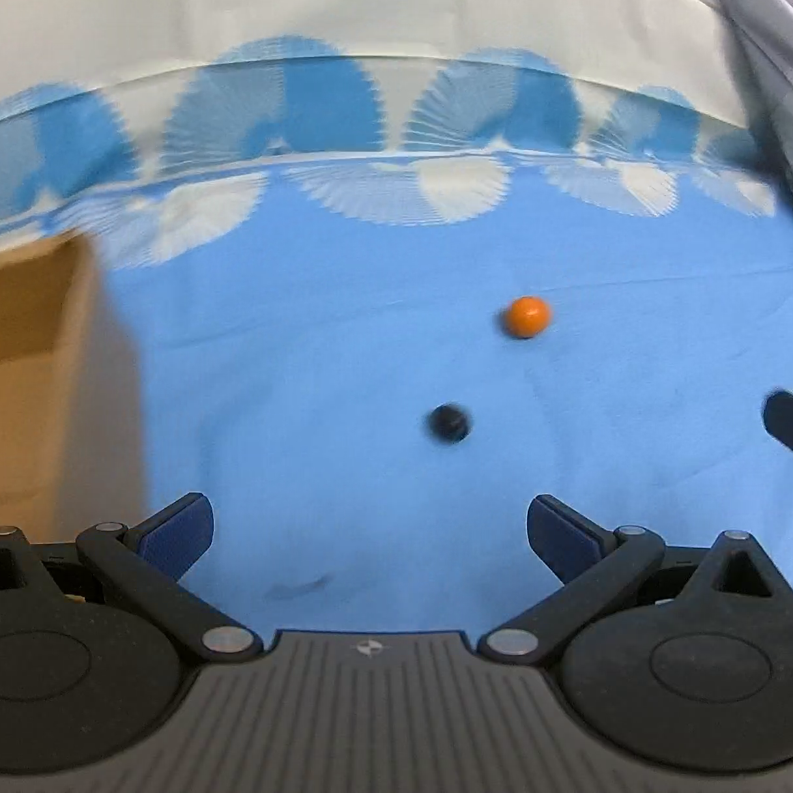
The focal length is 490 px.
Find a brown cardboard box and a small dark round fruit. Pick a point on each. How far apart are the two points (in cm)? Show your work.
Brown cardboard box: at (1, 371), depth ≈ 31.3 cm
Small dark round fruit: at (450, 423), depth ≈ 32.5 cm
Offset across the image ≈ 36.0 cm
Depth offset = 32.5 − 31.3 = 1.2 cm
Total distance = √(offset across the image² + depth offset²) = √(36.0² + 1.2²) = 36.0 cm
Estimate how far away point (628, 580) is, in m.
0.07
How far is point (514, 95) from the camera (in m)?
0.54
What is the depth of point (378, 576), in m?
0.27
